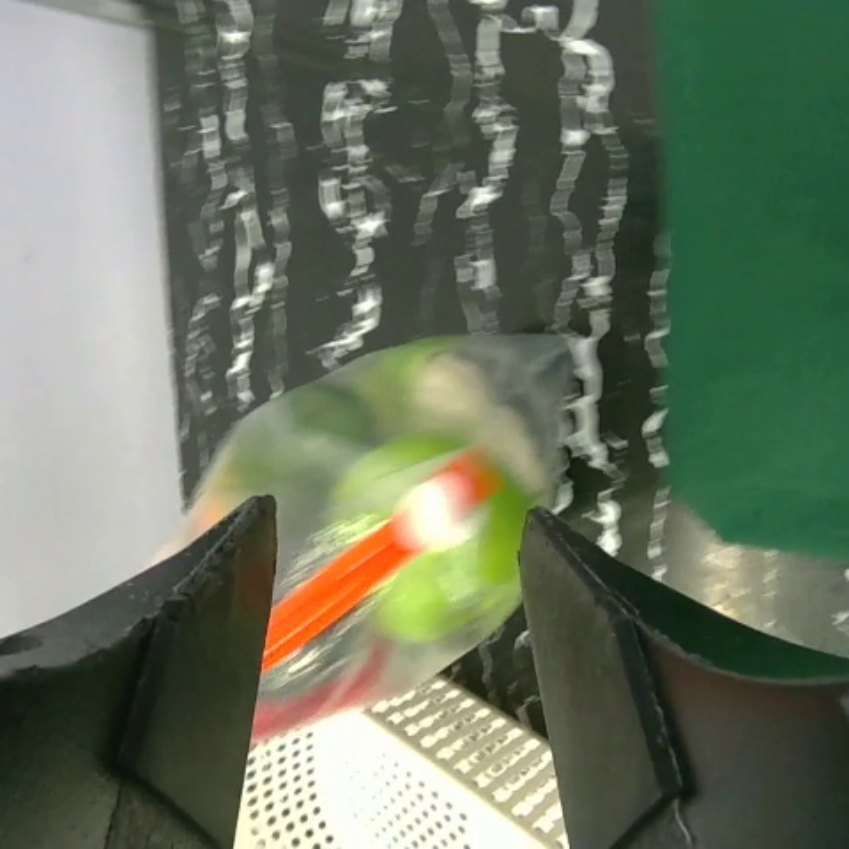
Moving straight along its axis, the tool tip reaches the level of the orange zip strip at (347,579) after 3.1 cm.
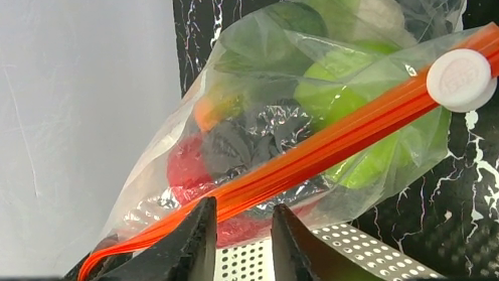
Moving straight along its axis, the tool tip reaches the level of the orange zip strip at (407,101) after 2.3 cm.
